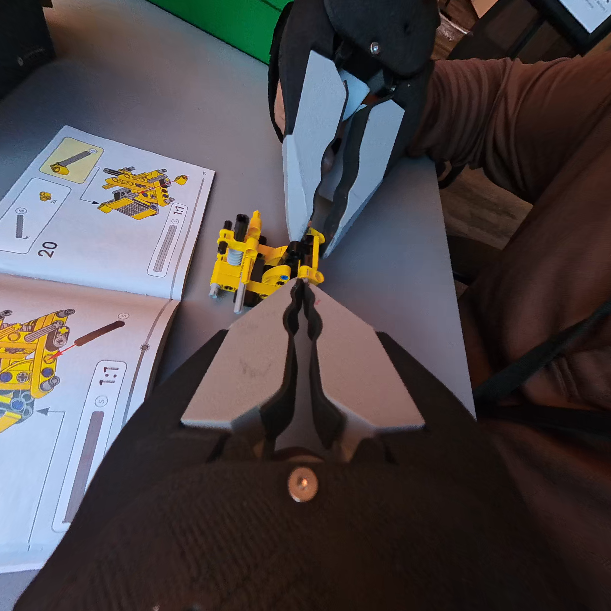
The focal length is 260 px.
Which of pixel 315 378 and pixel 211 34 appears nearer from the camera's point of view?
pixel 315 378

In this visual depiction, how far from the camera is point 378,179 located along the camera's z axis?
16.6 centimetres

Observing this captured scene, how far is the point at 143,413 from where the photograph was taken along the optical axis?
67mm

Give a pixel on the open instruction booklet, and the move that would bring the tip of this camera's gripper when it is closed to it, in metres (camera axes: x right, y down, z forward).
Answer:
(99,231), offset (-0.125, -0.030, 0.004)

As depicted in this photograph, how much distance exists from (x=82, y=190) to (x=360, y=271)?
20.4 centimetres

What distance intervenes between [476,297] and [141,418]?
33.1 centimetres

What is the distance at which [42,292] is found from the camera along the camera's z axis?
0.126 m

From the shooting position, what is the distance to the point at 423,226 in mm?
280

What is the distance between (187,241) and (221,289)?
4.1 cm

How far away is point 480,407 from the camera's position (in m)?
0.227

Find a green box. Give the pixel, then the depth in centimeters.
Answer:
(231, 20), 27.9 centimeters

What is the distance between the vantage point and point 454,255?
36.8 cm

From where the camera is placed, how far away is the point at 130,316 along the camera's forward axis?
12.8cm

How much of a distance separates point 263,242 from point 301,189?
52mm

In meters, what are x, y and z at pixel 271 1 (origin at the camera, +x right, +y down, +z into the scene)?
(-0.034, -0.308, 0.259)

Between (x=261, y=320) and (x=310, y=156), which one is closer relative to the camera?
(x=261, y=320)

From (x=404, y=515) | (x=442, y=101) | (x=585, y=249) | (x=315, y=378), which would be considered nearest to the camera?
(x=404, y=515)

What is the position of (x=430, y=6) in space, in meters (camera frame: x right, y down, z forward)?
(0.069, -0.167, 0.143)

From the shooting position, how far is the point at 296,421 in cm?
15.3
